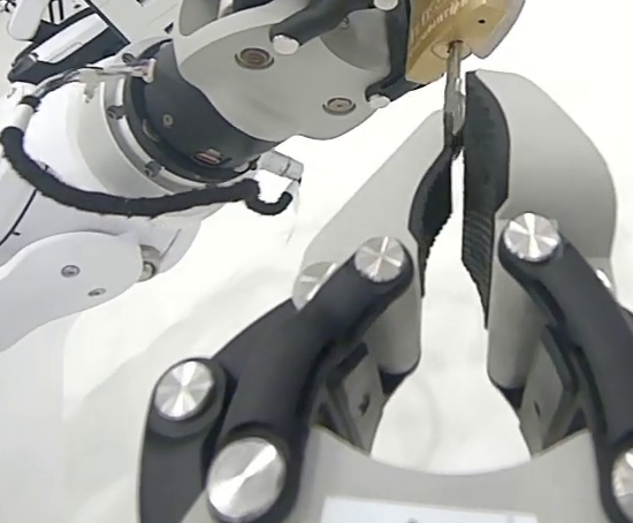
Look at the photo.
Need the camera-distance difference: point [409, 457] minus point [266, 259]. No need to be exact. -15 centimeters
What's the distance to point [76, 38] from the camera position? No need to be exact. 241 centimeters
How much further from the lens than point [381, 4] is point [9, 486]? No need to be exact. 138 centimeters
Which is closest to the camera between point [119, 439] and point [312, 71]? point [312, 71]
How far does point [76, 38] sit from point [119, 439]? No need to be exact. 244 centimeters
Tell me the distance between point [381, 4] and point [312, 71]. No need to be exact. 4 centimeters
